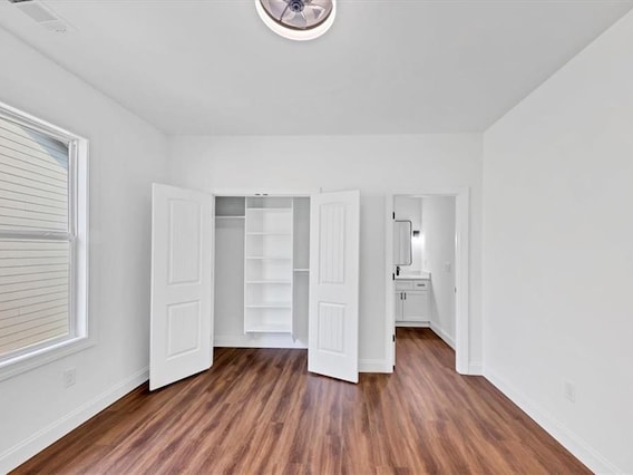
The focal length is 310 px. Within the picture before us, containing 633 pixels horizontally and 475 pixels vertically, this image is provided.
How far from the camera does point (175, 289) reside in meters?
3.33

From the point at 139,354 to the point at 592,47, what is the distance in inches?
179

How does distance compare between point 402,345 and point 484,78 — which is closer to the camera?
point 484,78

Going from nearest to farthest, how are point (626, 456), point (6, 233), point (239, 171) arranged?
point (626, 456) → point (6, 233) → point (239, 171)

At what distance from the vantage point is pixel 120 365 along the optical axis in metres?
3.01

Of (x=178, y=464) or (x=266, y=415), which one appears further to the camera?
(x=266, y=415)

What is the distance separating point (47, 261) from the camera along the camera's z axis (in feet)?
7.86

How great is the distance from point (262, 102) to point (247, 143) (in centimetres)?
101

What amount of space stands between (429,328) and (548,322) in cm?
307

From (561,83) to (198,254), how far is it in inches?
144

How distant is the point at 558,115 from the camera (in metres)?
2.30

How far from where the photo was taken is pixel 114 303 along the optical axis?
115 inches

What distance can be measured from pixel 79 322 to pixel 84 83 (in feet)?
6.44

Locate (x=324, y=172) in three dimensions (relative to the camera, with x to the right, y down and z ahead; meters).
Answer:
(0.11, -0.79, 3.77)

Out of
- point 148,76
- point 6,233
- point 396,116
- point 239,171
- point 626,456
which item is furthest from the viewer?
point 239,171

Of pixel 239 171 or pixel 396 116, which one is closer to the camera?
pixel 396 116

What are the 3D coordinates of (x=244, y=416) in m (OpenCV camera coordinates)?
(-0.60, 1.51, 2.65)

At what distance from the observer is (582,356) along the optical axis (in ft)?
6.75

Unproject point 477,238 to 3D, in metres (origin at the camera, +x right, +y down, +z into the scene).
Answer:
(1.87, 0.01, 3.54)

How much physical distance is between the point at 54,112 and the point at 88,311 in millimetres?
1570

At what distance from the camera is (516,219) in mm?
2885

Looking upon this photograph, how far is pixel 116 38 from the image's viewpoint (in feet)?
6.71

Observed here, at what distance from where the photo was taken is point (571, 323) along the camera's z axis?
85.5 inches
